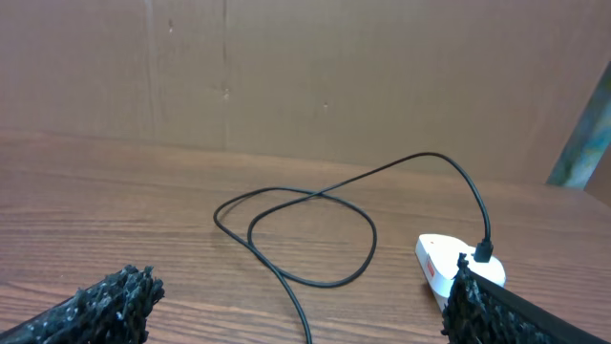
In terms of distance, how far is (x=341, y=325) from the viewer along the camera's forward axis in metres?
0.292

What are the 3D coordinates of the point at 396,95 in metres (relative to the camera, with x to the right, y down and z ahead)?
(0.175, -0.140, 0.577)

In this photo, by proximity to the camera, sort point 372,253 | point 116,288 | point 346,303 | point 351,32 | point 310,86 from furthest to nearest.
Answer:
1. point 310,86
2. point 351,32
3. point 372,253
4. point 346,303
5. point 116,288

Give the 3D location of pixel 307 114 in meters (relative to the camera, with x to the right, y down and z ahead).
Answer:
(0.010, -0.108, 0.600)

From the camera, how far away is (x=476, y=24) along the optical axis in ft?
1.718

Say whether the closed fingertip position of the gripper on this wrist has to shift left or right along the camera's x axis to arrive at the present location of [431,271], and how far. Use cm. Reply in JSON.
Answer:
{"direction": "right", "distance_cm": 13.1}

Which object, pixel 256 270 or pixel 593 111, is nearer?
pixel 256 270

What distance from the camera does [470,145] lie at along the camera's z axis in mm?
606

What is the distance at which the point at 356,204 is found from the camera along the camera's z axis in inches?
19.28

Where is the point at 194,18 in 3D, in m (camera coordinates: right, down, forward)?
(-0.192, -0.268, 0.546)

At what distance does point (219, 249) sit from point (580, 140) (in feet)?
2.261

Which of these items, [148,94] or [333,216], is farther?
[148,94]

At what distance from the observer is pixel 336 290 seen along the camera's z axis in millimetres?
330

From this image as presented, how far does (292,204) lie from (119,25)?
454mm

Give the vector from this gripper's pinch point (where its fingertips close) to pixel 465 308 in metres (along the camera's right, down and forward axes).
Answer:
(0.046, 0.004, -0.008)

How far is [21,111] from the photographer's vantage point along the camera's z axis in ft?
2.071

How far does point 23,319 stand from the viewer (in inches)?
10.63

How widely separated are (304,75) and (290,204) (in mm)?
248

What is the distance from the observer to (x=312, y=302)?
313mm

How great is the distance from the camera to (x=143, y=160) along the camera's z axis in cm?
56.9

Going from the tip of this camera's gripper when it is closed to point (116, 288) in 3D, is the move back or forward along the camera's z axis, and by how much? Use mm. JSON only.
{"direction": "back", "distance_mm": 17}

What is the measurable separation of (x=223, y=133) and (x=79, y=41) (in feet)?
1.013

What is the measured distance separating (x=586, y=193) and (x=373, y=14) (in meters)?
0.538

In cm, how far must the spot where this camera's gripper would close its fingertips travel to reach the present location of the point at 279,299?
24.0

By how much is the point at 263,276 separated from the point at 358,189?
0.254 meters

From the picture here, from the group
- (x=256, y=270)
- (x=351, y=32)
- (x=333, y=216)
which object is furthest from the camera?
(x=351, y=32)

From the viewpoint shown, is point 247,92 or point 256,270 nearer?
point 256,270
